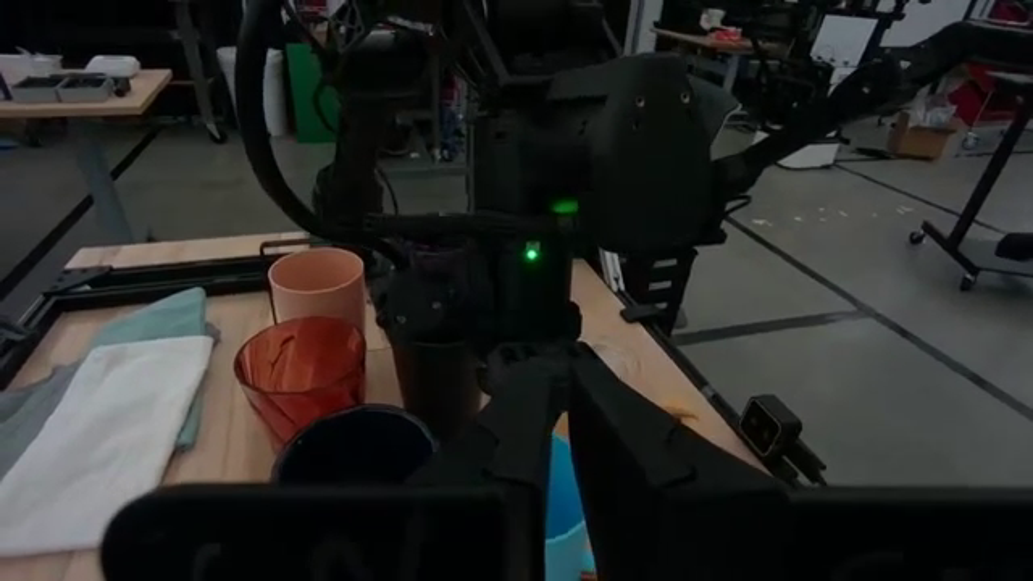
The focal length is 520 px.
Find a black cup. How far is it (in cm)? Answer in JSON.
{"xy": [363, 446], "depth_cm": 36.9}
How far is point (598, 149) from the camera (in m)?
0.21
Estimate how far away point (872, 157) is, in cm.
463.5
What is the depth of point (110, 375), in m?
0.53
